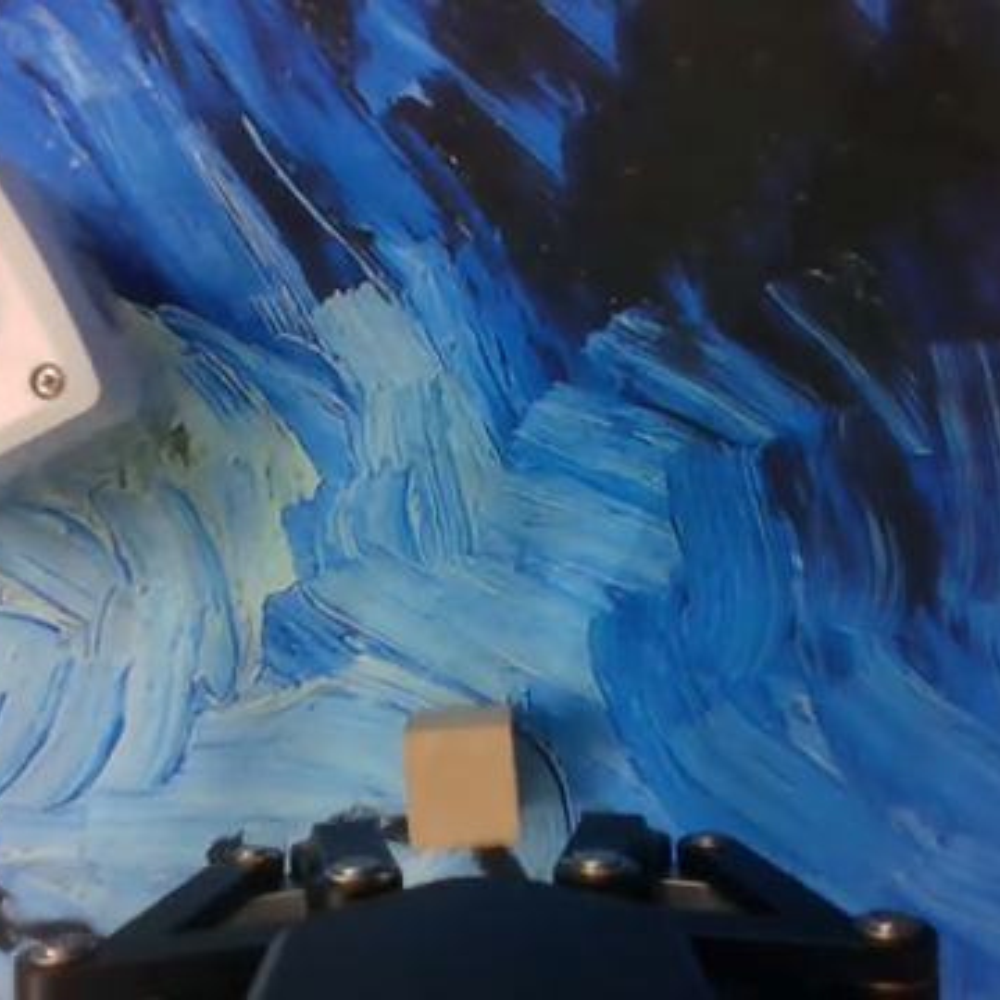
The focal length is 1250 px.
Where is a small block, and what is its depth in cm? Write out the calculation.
Position in the image: (465, 806)
Edges: (455, 710), (467, 848)
Apparent size = sqrt((467 - 455)^2 + (848 - 710)^2) = 139 px
Real size: about 3.5 cm
Distance from the camera = focal length * real size / apparent size = 1250 * 3.5 / 139 = 31.5 cm
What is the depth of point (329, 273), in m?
0.35
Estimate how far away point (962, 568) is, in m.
0.35
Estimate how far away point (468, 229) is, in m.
0.35
